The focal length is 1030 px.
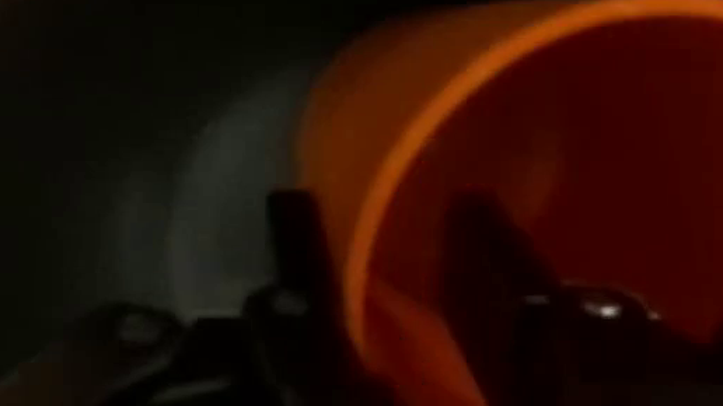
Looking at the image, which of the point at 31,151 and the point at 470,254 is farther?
the point at 31,151

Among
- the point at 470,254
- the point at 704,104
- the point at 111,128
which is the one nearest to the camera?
the point at 470,254

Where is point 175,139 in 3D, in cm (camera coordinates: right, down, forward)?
(-4.0, -1.4, 21.9)

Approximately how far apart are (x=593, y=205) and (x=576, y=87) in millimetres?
24

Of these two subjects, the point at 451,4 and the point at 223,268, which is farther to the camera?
the point at 223,268

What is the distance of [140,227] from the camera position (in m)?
0.22

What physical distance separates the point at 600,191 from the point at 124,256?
0.10 m

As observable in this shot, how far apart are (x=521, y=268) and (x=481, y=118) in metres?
0.08

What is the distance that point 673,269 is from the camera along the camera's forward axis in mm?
199

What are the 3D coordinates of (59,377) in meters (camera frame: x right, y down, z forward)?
(-0.032, 0.019, 0.108)

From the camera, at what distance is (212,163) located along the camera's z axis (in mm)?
225

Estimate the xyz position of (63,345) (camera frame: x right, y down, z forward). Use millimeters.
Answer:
(-34, 16, 115)

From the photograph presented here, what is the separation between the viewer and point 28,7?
0.16 meters

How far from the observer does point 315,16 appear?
0.682 feet

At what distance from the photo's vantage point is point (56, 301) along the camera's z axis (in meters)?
0.21

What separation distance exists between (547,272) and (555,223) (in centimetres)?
8.1

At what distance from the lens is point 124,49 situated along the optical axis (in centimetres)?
19.2

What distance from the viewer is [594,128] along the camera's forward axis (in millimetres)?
212

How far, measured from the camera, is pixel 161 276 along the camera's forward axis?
0.752ft

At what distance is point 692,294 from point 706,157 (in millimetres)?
25

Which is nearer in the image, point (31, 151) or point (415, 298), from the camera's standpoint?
point (31, 151)

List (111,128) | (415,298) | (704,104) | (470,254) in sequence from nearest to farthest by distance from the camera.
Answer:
(470,254)
(704,104)
(111,128)
(415,298)

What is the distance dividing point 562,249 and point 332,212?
0.09 meters
